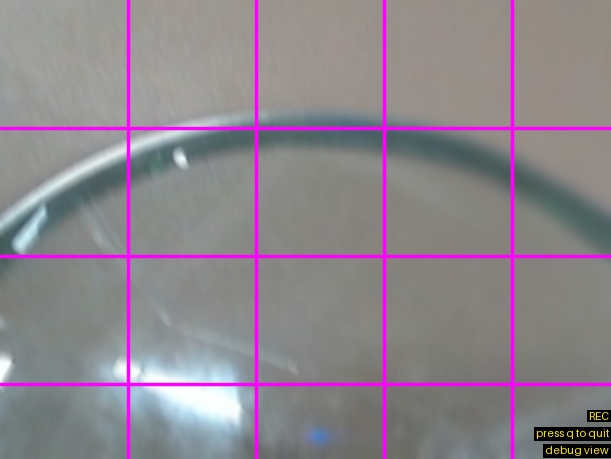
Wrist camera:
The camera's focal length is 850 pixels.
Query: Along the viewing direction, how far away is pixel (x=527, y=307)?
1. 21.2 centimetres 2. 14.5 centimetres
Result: 1
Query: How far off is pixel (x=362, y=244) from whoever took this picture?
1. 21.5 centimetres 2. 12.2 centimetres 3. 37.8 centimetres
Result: 1
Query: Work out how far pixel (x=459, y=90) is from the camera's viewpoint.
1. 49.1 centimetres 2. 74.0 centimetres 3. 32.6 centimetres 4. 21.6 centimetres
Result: 4
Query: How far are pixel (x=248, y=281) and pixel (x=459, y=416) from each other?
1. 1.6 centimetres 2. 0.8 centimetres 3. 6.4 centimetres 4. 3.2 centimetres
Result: 3
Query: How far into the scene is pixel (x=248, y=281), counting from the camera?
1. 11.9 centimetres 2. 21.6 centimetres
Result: 2
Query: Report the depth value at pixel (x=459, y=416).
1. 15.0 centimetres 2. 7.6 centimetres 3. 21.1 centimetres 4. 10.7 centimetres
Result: 3
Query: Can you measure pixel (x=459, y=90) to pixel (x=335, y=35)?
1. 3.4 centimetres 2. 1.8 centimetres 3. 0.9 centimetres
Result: 1
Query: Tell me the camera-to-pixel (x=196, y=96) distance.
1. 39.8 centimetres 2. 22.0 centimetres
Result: 2
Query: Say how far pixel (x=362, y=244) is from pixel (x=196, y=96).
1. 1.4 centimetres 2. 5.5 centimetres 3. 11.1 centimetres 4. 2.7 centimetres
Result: 2
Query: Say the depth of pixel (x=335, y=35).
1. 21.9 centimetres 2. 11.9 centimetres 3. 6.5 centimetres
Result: 1
